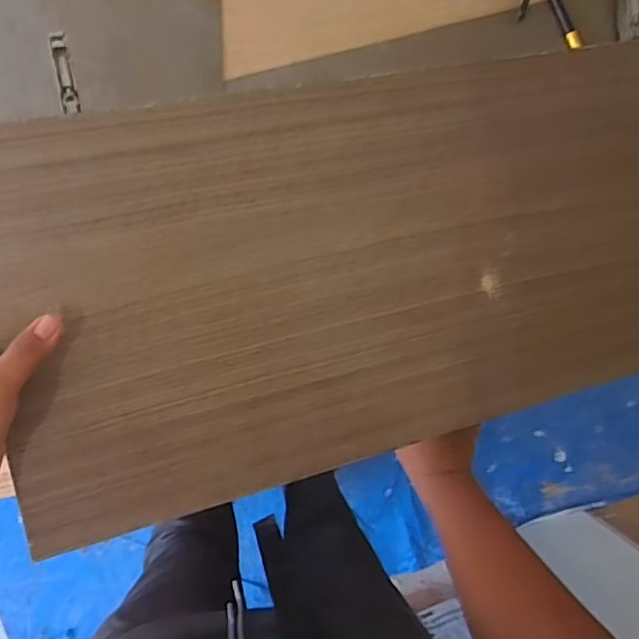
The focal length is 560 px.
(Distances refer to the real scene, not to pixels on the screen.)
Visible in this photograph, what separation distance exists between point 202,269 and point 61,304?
0.110 meters

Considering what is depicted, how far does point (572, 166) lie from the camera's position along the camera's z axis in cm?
55.4

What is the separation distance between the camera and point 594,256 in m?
0.561

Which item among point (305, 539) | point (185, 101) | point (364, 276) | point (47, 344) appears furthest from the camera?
point (305, 539)

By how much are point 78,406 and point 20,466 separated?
0.059 m

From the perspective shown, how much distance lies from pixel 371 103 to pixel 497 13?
220mm

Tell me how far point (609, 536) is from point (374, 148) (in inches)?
41.56

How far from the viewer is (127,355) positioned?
422mm

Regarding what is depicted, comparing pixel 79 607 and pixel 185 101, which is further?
pixel 79 607

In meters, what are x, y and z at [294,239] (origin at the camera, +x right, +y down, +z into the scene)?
(-0.022, -0.067, 0.462)

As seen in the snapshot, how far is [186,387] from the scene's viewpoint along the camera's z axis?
439 mm

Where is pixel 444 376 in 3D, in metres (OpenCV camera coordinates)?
(0.112, 0.051, 0.526)

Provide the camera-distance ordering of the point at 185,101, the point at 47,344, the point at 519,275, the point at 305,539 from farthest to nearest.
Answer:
1. the point at 305,539
2. the point at 519,275
3. the point at 185,101
4. the point at 47,344

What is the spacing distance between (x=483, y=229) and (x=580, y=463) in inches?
40.93

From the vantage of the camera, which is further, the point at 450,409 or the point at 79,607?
the point at 79,607

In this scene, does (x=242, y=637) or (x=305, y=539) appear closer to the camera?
(x=242, y=637)

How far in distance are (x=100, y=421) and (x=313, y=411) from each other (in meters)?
0.173

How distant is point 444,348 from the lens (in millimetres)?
522

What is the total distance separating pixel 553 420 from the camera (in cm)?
132.2

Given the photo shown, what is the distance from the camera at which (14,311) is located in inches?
15.25

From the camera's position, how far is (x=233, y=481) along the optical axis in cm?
45.3

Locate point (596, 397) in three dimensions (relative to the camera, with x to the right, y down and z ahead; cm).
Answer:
(61.5, 17.4, 132.9)

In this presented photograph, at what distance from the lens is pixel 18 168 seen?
38.1cm
